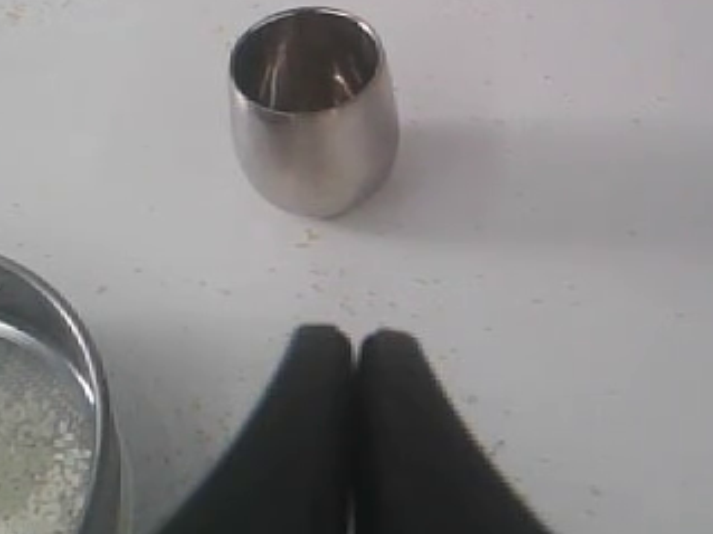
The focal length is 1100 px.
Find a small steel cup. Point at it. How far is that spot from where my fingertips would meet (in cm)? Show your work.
Where the fingertips would meet: pixel (350, 413), depth ≈ 12.0 cm
Small steel cup: pixel (309, 81), depth ≈ 50.3 cm
Forward = object depth − fingertip depth = 50.3 − 12.0 = 38.3 cm
Right of the fingertips ≈ -2.0 cm
Down from the fingertips ≈ -5.0 cm
Distance = √(forward² + right² + down²) = √(38.3² + (-2.0)² + (-5.0)²) = 38.7 cm
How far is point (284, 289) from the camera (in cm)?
47.8
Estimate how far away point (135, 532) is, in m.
0.41
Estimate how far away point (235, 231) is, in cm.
50.3
